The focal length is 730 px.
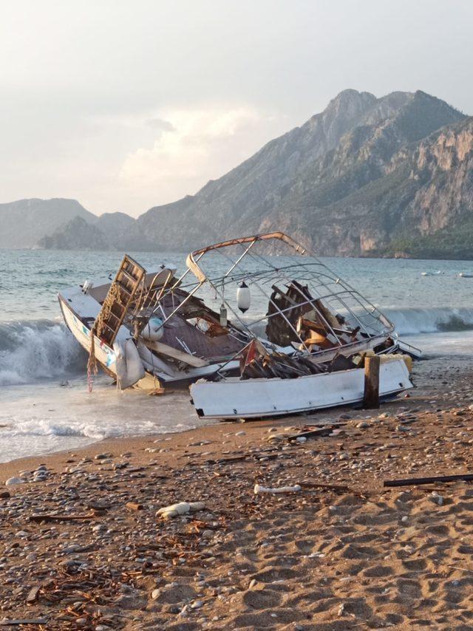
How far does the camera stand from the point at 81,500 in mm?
6867

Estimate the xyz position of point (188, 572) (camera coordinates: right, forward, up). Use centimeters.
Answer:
(-33, 509, -180)

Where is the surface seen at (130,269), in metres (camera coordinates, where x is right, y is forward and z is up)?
(-2.06, 14.07, 0.90)

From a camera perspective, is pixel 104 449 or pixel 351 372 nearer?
pixel 104 449

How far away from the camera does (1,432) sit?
34.4 ft

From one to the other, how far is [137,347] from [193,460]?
6401 mm

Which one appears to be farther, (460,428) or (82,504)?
(460,428)

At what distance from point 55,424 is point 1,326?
9.45 m

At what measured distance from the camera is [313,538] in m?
5.59

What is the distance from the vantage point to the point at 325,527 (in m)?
5.81

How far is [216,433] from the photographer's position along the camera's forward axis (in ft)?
34.7

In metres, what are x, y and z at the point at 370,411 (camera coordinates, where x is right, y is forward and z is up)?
(2.13, 11.52, -1.53)

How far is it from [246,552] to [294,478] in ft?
6.56

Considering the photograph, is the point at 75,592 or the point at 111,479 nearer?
the point at 75,592

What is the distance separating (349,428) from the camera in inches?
387

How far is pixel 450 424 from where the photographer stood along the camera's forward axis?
974 cm

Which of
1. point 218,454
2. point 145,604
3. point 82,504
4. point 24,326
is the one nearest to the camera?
point 145,604

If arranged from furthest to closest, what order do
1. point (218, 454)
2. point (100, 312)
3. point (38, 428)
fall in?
point (100, 312) → point (38, 428) → point (218, 454)

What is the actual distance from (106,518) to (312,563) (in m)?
2.03

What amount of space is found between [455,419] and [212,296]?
22.6m

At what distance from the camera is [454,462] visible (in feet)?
24.7

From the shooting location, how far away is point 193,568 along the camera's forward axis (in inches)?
203

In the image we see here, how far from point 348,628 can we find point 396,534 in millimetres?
1554
